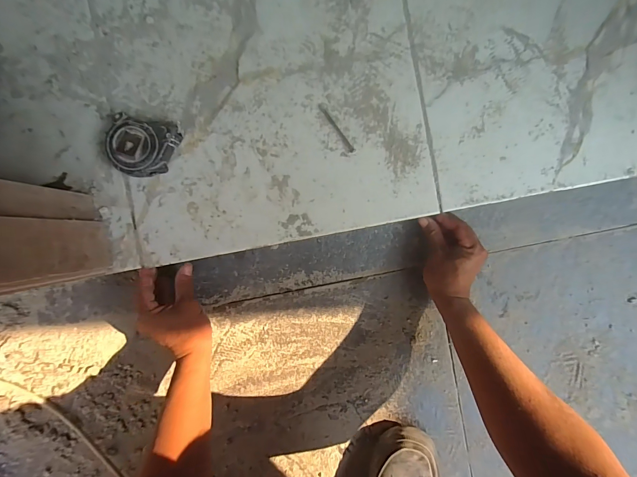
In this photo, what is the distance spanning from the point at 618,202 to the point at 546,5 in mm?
306

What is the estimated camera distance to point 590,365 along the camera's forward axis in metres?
0.50

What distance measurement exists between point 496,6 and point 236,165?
0.41 m

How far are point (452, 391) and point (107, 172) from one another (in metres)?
0.58

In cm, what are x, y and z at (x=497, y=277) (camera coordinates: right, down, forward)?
(27.2, 6.0, 48.8)

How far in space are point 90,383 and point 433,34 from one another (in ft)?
2.24

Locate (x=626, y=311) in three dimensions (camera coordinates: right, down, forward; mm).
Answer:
(474, 112, 495)

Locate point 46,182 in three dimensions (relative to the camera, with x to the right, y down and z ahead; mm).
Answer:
(-339, -70, 401)

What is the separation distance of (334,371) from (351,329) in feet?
0.23

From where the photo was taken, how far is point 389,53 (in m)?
0.43

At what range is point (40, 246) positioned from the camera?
0.31m

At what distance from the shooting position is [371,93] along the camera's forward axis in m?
0.43

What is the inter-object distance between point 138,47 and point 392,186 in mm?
374

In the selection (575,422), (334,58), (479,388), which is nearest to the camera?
(575,422)

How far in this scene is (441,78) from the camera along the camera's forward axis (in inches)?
16.99

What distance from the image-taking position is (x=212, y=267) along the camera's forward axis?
46.7 cm

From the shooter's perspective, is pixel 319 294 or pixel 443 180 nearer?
pixel 443 180

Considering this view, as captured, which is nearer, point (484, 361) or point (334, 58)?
point (484, 361)

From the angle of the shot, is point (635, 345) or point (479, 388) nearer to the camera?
point (479, 388)

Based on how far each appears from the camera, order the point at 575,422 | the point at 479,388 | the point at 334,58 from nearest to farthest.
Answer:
the point at 575,422 → the point at 479,388 → the point at 334,58

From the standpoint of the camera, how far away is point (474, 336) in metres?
0.38

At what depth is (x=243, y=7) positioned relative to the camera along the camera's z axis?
418 millimetres

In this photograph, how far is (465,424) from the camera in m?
0.49
